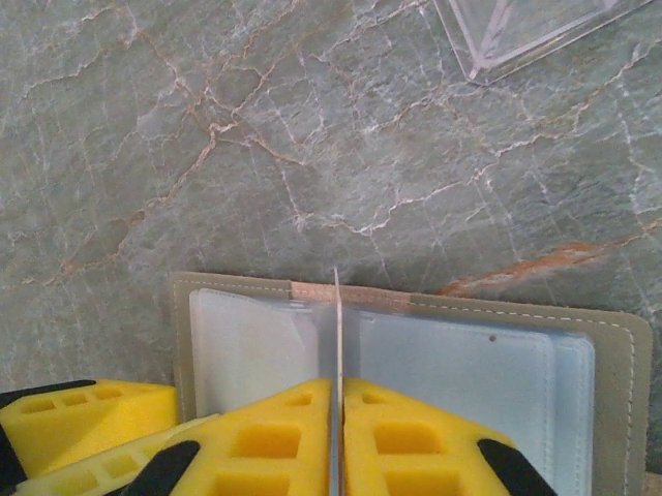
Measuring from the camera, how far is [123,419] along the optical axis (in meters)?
0.159

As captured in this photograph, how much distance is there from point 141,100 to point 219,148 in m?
0.052

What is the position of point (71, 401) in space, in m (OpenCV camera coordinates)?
(-0.103, 0.061, 0.156)

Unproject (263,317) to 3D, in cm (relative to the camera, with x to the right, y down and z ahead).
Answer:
(-2.6, 2.6, 14.4)

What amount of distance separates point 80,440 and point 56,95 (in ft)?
0.560

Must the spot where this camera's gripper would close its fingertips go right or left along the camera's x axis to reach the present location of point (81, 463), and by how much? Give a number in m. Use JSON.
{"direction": "left", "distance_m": 0.073}

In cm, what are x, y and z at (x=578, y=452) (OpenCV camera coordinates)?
(6.1, 5.2, 9.9)

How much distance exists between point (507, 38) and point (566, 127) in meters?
0.029

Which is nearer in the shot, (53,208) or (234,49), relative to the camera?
(234,49)

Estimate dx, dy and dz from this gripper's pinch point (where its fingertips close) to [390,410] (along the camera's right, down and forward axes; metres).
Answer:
(0.010, -0.005, -0.020)

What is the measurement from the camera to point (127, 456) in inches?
4.76

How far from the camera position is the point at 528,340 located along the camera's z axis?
10.3 cm

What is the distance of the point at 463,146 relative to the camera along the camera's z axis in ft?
0.379

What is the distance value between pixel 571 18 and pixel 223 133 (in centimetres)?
11.8

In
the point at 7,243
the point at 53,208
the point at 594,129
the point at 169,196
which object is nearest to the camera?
the point at 594,129

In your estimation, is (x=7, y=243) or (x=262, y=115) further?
(x=7, y=243)

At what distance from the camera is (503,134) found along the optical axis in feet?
0.362

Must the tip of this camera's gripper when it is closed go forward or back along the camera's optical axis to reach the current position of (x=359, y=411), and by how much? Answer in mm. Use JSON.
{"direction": "back", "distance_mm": 20}

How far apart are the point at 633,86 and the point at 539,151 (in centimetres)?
2.4

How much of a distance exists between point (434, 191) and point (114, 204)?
0.504 ft

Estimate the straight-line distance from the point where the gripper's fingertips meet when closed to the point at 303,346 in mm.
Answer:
44

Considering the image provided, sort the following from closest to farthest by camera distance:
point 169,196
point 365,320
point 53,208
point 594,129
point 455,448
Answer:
point 455,448
point 594,129
point 365,320
point 169,196
point 53,208

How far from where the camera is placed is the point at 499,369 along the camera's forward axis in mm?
107

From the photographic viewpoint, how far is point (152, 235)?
181 mm

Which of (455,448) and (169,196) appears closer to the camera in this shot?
(455,448)

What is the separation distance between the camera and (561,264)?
106mm

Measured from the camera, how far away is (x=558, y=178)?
10.5 centimetres
